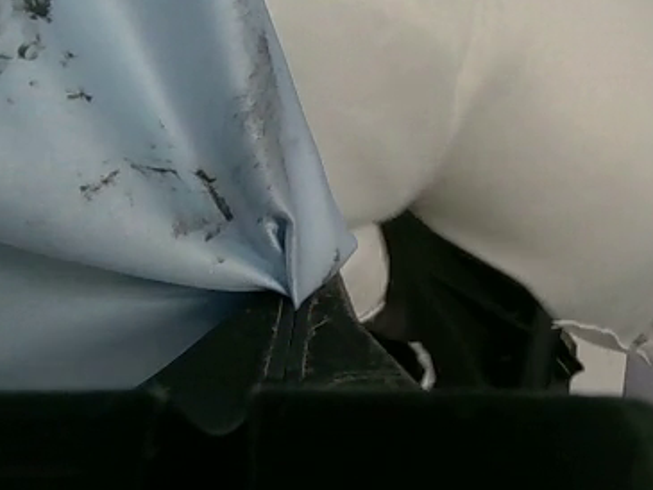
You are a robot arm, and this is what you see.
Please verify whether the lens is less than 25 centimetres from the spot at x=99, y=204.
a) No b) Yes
b

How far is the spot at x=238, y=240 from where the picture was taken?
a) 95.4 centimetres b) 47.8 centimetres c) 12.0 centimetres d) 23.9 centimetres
c

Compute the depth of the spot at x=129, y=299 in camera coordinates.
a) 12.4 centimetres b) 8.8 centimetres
a

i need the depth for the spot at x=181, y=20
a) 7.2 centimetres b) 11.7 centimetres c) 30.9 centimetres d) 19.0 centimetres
b

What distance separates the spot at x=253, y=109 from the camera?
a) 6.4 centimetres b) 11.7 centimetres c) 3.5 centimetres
b

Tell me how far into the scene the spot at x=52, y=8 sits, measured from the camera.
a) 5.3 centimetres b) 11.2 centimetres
b

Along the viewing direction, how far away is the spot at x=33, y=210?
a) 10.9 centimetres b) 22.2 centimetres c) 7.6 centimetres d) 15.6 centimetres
a

